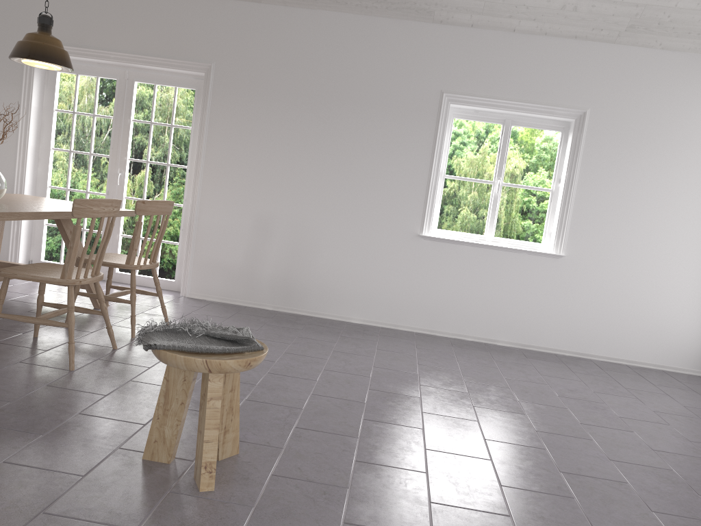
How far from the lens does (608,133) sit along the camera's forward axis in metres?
5.08

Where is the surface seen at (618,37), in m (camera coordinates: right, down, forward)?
(2.18, -1.84, 4.95)

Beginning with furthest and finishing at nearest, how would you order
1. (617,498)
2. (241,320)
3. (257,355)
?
(241,320) > (617,498) > (257,355)

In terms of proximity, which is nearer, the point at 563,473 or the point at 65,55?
the point at 563,473

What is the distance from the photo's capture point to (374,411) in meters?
3.17

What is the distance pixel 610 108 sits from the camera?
5.06 metres

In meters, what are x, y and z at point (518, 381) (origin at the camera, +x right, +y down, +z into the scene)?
(1.16, 0.82, 4.17)

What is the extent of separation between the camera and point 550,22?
4937 millimetres

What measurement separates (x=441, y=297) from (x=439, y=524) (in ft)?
10.8

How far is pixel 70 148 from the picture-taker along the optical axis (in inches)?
225

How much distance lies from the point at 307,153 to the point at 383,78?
915 millimetres

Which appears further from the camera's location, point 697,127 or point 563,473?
point 697,127

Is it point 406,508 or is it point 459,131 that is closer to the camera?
point 406,508

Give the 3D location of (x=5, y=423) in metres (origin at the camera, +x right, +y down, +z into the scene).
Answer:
(-1.38, 0.64, 2.44)

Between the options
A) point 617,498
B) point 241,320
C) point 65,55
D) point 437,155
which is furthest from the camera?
point 437,155

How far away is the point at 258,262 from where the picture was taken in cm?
544

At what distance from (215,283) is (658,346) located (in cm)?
392

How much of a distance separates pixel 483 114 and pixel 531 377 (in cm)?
234

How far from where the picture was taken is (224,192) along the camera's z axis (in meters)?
5.41

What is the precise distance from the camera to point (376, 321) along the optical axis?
17.7 feet

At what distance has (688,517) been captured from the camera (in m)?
2.45

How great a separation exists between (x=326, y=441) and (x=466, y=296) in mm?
2880

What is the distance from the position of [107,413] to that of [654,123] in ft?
15.3
